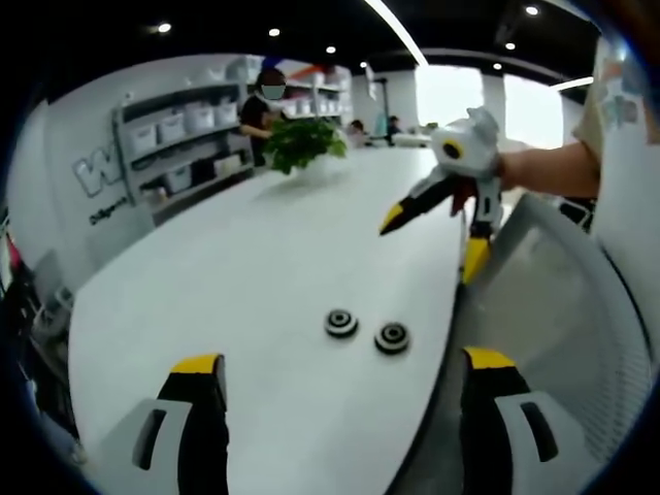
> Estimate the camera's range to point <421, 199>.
25.8 centimetres
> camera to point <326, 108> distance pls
330.9 centimetres
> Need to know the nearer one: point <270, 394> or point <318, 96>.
point <270, 394>
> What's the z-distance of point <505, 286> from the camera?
23.3 centimetres
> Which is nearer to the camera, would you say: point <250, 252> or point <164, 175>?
point <250, 252>
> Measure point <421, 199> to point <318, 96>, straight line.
394.0 centimetres
